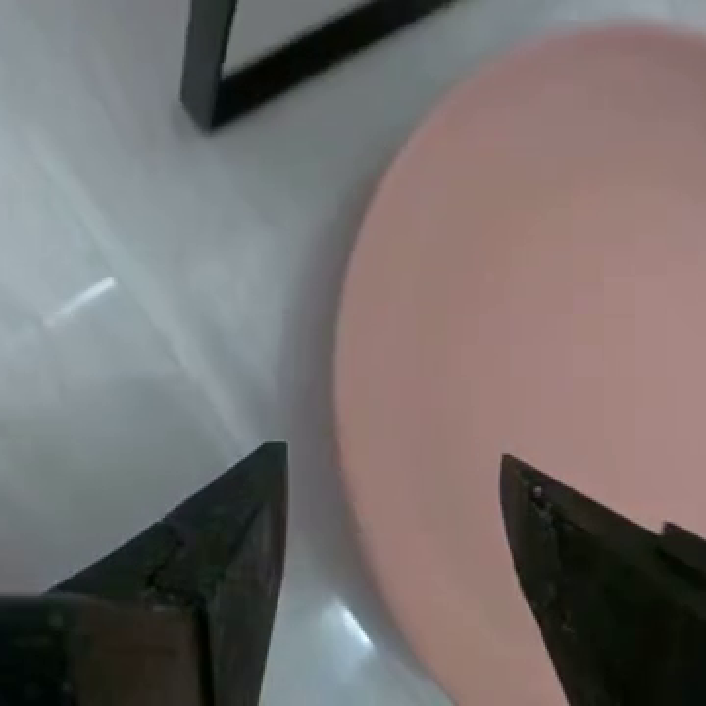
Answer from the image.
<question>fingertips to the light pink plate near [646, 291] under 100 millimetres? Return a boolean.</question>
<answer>False</answer>
